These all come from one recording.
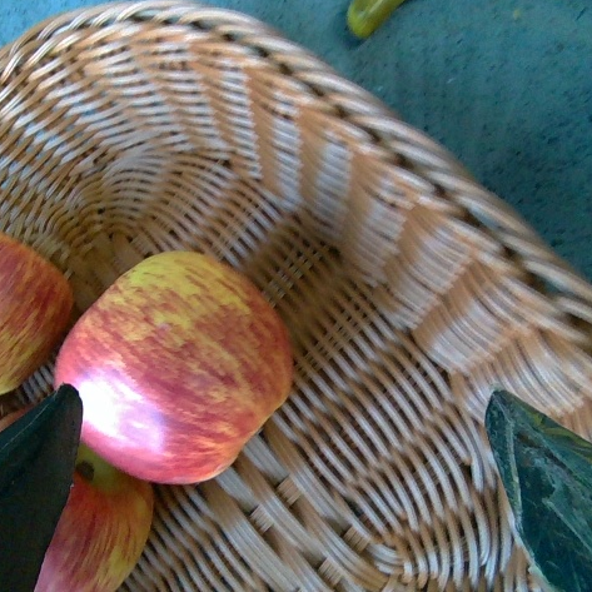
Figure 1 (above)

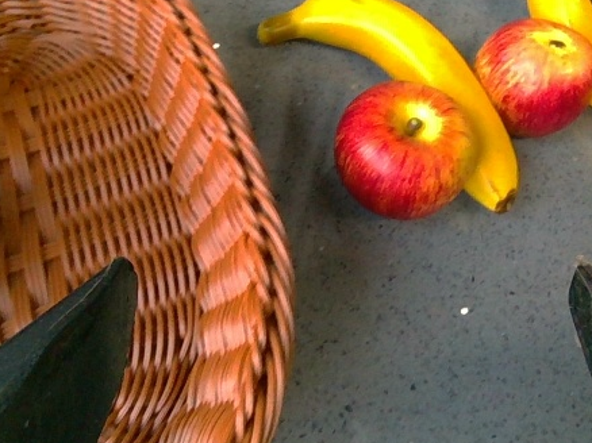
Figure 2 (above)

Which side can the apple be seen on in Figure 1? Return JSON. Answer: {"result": "left"}
